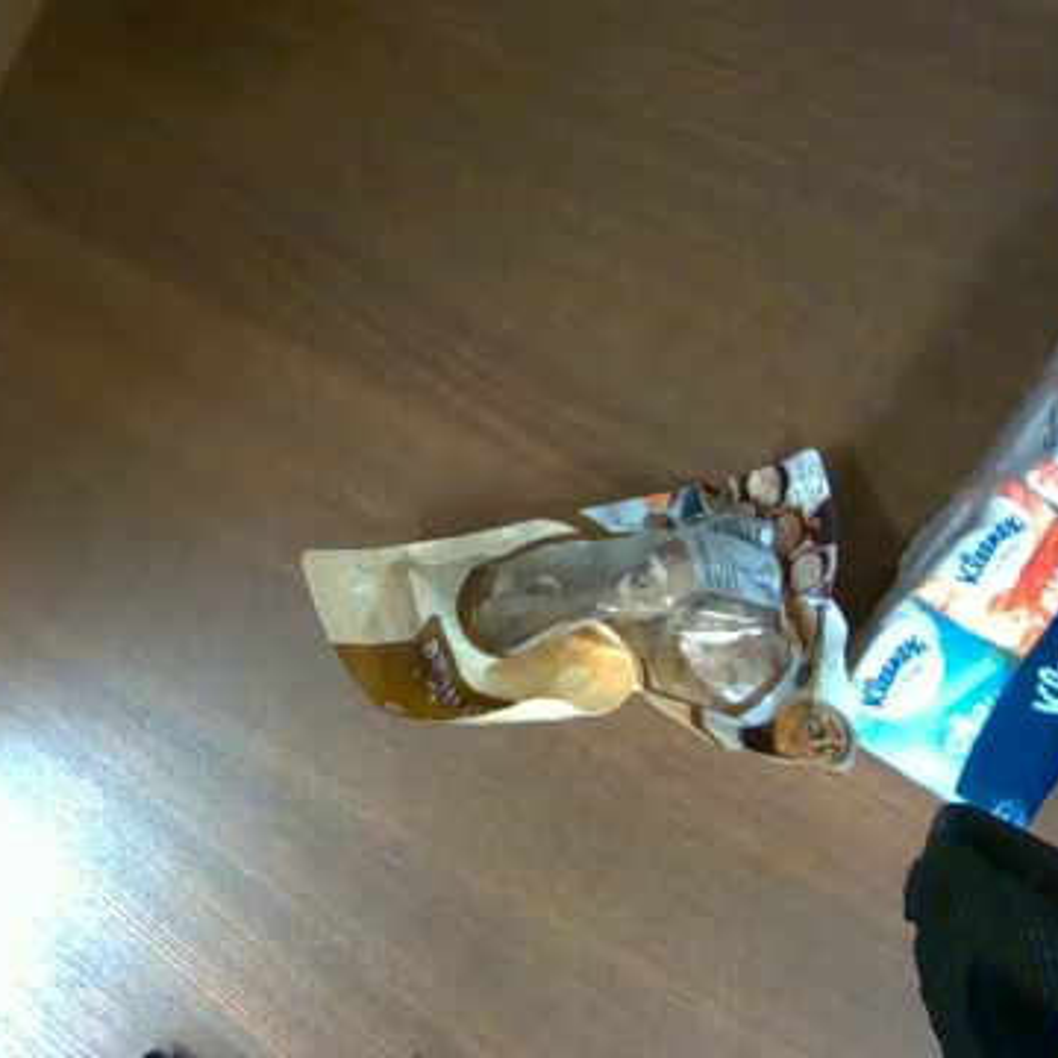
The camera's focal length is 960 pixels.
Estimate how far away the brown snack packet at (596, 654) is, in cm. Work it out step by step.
Physical size ≈ 18.1 cm
Edges: (373, 700), (837, 606)
Apparent size = √((837 - 373)² + (700 - 606)²) = 473 px
Depth = focal length · physical size / apparent size = 960 · 18.1 / 473 = 36.7 cm
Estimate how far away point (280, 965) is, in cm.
42.5
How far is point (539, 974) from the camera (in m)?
0.398
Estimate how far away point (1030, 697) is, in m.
0.319
